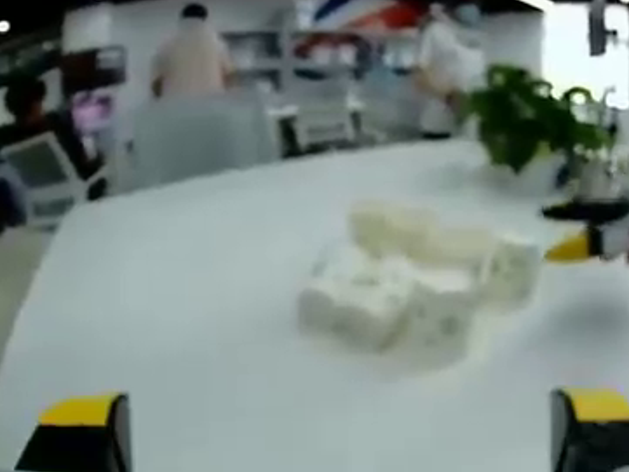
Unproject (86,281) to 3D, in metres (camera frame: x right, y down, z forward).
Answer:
(-0.370, 0.072, 0.517)

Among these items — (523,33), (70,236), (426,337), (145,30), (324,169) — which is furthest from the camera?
(523,33)

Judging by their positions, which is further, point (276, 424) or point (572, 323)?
point (572, 323)

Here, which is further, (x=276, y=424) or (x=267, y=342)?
(x=267, y=342)

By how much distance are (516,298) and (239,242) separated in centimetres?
43.8

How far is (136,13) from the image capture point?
3910 millimetres

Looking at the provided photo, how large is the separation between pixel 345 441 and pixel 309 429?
32 millimetres

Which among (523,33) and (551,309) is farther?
(523,33)

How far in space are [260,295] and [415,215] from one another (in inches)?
8.92

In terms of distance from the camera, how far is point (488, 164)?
1.05 meters

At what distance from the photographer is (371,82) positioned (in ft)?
16.27

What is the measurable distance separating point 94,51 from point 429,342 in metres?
3.00

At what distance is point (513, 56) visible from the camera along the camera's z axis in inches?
204.32

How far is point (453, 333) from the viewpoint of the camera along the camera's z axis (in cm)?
31.5

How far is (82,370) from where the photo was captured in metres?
0.33

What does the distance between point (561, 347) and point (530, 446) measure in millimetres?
142

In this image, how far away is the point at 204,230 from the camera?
67.5cm

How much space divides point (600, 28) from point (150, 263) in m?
2.41

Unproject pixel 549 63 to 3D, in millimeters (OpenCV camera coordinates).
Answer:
(3743, -2792, 4619)

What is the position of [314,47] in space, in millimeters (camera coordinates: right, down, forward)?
(-20, -2833, 5101)

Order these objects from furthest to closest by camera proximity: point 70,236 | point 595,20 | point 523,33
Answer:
point 523,33 → point 595,20 → point 70,236

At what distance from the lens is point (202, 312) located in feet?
1.43

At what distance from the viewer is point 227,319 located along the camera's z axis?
1.384ft
